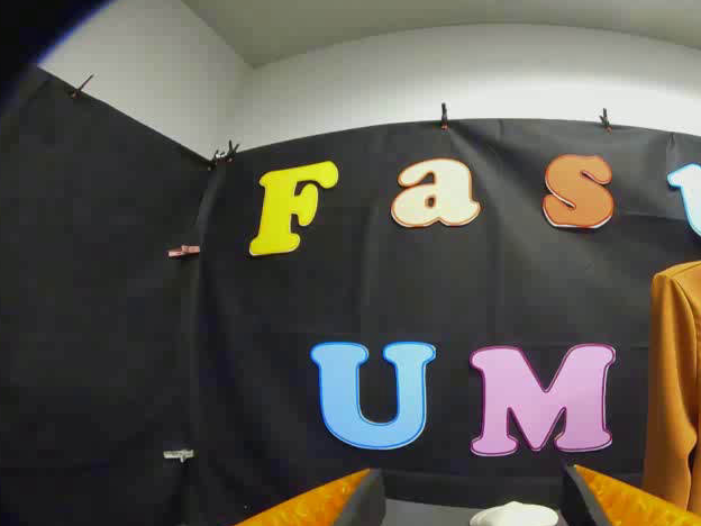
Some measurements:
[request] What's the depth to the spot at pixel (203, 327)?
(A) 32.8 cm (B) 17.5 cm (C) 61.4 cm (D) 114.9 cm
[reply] D
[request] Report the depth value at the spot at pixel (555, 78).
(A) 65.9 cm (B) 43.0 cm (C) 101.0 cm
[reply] C
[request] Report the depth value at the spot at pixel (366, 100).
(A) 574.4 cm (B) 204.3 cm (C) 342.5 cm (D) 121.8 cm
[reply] D
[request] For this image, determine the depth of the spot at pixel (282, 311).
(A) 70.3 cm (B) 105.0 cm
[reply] B
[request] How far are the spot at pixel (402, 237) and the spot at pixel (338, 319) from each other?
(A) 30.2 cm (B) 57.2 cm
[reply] A
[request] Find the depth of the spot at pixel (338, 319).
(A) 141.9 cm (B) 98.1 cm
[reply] B
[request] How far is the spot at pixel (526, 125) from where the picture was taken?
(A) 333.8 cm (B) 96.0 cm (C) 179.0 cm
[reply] B
